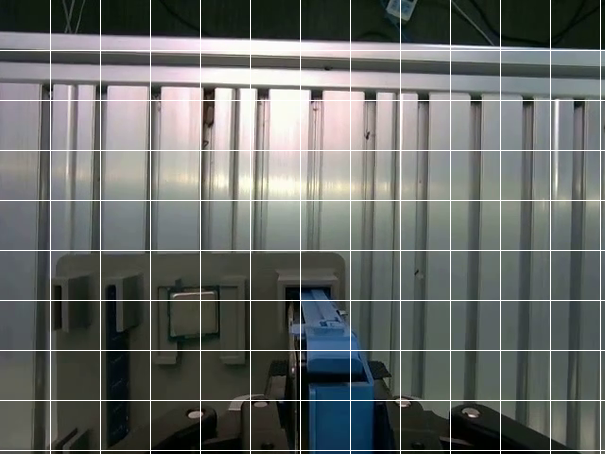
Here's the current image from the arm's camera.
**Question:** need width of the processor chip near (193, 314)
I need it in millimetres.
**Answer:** 32

